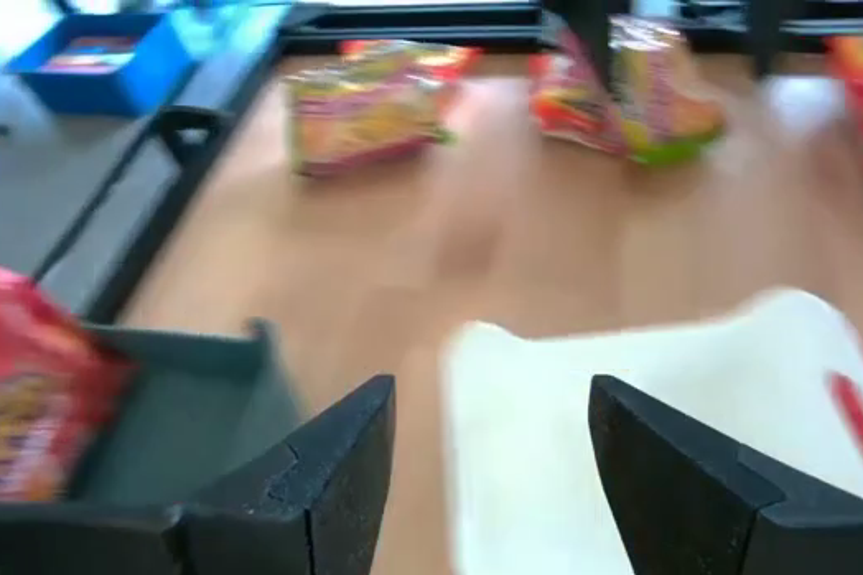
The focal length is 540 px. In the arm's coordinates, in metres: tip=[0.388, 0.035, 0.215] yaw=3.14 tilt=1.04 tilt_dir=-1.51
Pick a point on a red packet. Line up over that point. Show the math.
Red packet: pixel (9, 404)
Spot straight below the gripper: below the image
Gap right in the image ≈ -0.277 m
Gap up in the image ≈ 0.094 m
Image right, in the arm's axes = (cos(yaw), sin(yaw)) = (cos(3.14), sin(3.14)) = (-1.000, 0.002)
Image up, in the arm's axes = (-sin(yaw), cos(yaw)) = (-0.002, -1.000)
Move = gap right * image right + gap up * image up = -0.277 * (-1.000, 0.002) + 0.094 * (-0.002, -1.000) = (0.277, -0.095) m
Target = tip + move = (0.388, 0.035) + (0.277, -0.095) = (0.665, -0.060) m
Length of the move = sqrt(0.277^2 + (-0.095)^2) = 0.293 m
Lined up to begin with (within 0.02 m)? 0.293 >= 0.02, so no
